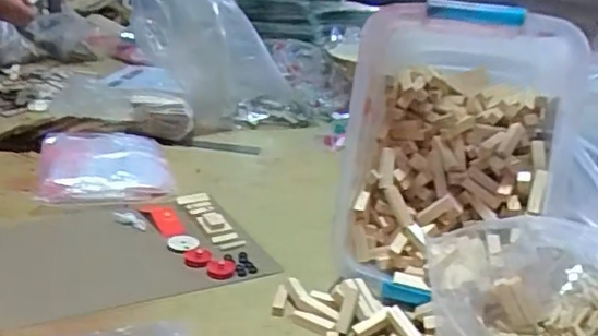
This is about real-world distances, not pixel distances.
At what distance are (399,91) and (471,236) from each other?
0.192m

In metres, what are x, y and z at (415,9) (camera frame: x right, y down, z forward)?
(0.114, -0.155, 0.612)

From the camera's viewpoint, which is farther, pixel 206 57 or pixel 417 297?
pixel 206 57

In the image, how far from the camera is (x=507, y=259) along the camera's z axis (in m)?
0.557

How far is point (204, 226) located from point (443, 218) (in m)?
0.291

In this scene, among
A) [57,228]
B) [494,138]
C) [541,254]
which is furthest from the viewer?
[57,228]

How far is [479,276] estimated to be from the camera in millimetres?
563

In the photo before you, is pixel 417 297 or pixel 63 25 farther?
pixel 63 25

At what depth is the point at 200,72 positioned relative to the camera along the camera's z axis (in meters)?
1.257

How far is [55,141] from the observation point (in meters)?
0.918

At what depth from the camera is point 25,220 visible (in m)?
0.729

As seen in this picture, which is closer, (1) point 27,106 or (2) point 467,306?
(2) point 467,306

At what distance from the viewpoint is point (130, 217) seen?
761 mm

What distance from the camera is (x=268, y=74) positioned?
1.364 meters

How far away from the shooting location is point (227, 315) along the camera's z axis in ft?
1.961

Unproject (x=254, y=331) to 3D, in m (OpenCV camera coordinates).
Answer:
(-0.041, 0.153, 0.586)

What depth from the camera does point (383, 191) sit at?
0.638 meters

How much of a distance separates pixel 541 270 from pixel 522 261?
0.061 feet

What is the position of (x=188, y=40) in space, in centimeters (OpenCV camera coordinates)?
(-21.2, -24.4, 119.9)

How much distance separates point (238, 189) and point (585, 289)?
0.500 meters

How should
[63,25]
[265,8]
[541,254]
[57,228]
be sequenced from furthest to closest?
[265,8] → [63,25] → [57,228] → [541,254]

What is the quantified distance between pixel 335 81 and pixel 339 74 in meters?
0.029

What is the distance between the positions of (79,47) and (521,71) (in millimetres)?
1241
